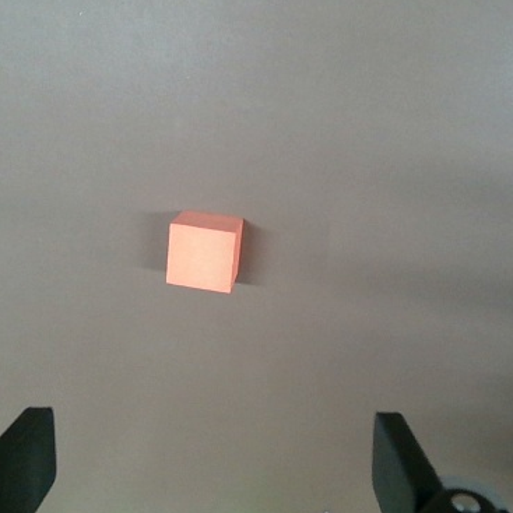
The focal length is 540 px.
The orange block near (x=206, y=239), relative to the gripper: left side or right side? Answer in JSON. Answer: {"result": "left"}
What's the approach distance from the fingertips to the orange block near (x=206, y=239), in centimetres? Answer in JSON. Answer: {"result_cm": 34.1}
